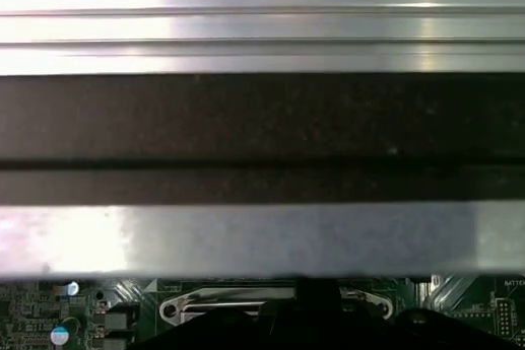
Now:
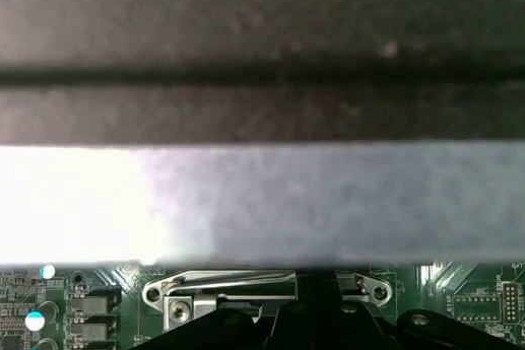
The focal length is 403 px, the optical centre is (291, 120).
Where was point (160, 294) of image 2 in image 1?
[177, 310]
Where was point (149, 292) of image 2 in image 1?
[166, 309]
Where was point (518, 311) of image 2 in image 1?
[511, 327]
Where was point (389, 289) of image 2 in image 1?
[390, 305]
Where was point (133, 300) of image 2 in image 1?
[151, 317]
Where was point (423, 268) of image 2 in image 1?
[422, 285]
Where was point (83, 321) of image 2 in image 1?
[104, 336]
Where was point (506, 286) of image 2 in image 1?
[499, 302]
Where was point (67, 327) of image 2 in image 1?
[88, 342]
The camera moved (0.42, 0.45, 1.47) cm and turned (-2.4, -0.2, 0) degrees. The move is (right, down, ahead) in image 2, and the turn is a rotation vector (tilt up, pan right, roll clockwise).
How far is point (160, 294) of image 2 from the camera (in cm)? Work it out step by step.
Same point in image 1: (177, 310)
Lens distortion: small
With the camera's turn undone = (177, 310) rotated by (2.4, 0.2, 0) degrees = (181, 290)
Shift in x = 181 - 160 = 21 px
Pixels from centre = 181 - 291 = -110 px
Depth = (focal length * move right - pixels from centre * move ahead) / shift = (403 * 0.42 - (-110) * 1.47) / 21 = (169.26 - (-161.7)) / 21 = 330.96 / 21 = 15.8 cm
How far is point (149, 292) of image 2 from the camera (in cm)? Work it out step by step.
Same point in image 1: (166, 309)
Lens distortion: small
With the camera's turn undone = (166, 309) rotated by (2.4, 0.2, 0) degrees = (170, 289)
Shift in x = 170 - 149 = 21 px
Pixels from centre = 170 - 291 = -121 px
Depth = (focal length * move right - pixels from centre * move ahead) / shift = (403 * 0.42 - (-121) * 1.47) / 21 = (169.26 - (-177.87)) / 21 = 347.13 / 21 = 16.5 cm
